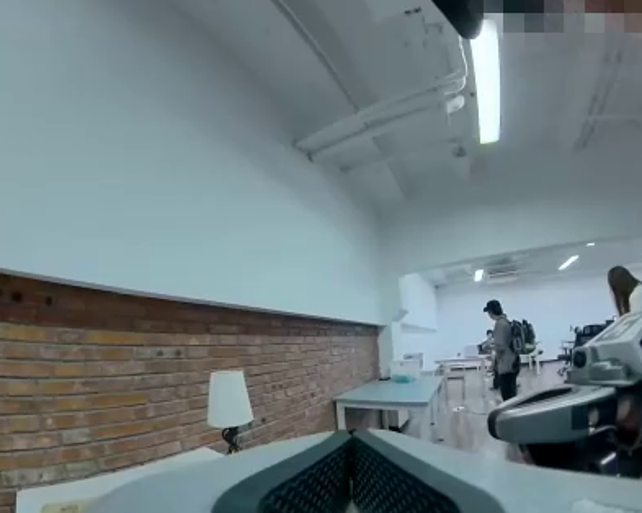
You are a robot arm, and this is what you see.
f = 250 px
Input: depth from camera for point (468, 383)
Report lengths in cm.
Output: 406 cm.
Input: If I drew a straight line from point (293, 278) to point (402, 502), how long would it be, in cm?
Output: 159 cm.
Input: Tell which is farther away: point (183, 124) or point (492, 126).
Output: Point (492, 126).
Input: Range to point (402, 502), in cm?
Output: 5 cm.
